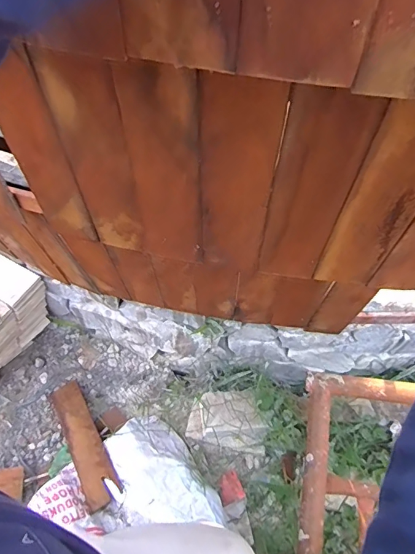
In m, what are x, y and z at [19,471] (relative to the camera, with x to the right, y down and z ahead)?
(-0.482, 0.499, 1.073)

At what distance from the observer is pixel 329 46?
0.260m

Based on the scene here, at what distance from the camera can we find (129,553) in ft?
1.853

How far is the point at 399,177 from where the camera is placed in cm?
41.1

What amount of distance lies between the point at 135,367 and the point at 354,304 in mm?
685

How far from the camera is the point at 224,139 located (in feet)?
1.337

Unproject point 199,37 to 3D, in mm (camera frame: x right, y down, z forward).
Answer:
(-5, -154, 269)

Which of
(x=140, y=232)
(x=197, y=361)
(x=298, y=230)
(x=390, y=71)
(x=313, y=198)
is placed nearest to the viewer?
(x=390, y=71)

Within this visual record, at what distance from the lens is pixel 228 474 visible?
1046 millimetres

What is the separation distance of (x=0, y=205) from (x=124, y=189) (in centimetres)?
23.9

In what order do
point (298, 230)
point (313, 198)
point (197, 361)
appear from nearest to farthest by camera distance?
point (313, 198) < point (298, 230) < point (197, 361)

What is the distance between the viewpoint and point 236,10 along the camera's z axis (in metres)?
0.254

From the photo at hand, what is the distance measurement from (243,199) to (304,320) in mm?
471

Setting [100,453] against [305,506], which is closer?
[305,506]

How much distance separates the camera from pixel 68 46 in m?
0.297

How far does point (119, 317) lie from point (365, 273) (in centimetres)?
70.1

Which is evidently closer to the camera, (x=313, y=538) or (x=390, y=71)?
(x=390, y=71)

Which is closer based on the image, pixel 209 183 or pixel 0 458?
pixel 209 183

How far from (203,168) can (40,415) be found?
3.181ft

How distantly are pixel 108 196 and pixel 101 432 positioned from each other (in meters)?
0.758

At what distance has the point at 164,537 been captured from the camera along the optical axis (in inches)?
23.75

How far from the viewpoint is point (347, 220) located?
47.4 centimetres

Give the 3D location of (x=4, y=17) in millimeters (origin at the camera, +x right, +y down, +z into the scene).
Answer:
(-90, -114, 184)
